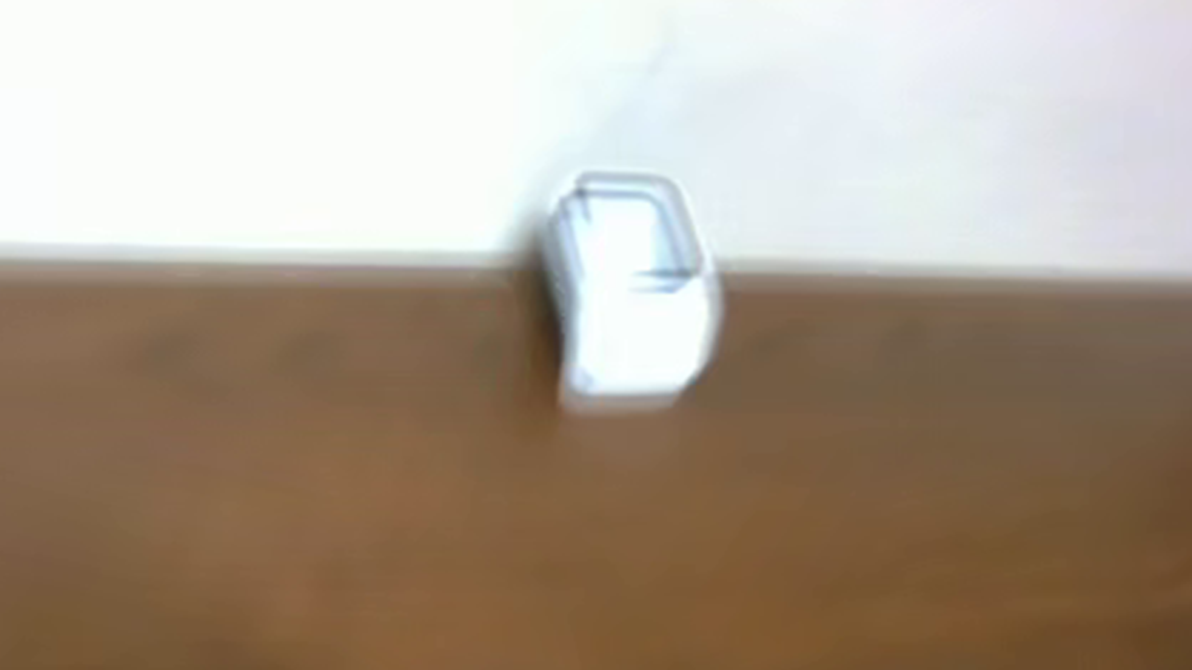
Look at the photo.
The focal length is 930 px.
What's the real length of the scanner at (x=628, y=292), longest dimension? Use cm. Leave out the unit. 15
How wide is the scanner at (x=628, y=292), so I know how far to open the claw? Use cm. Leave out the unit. 10
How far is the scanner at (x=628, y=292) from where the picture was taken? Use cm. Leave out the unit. 54
